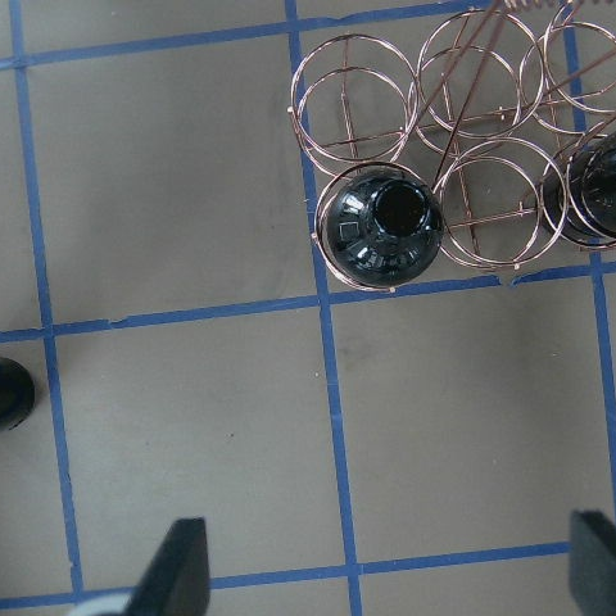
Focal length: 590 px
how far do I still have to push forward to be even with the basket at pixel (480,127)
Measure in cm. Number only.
37.1
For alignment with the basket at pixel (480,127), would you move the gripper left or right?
right
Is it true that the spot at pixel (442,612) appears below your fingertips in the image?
yes
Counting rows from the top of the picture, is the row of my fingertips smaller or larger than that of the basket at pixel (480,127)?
larger
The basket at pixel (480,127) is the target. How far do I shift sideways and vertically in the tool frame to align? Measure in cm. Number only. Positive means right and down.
(10.8, -18.1)
